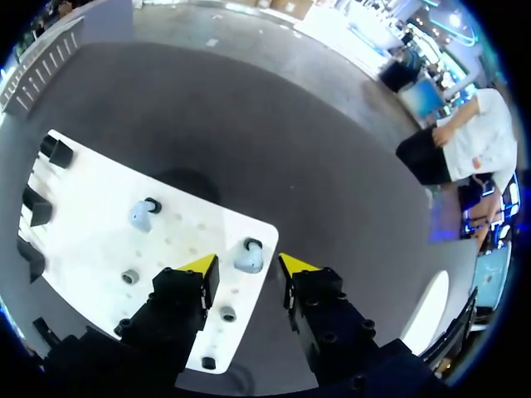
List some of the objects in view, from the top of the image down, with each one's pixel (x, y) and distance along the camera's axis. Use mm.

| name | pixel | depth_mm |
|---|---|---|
| light blue plastic part | [139, 216] | 87 |
| light blue plastic part | [250, 261] | 100 |

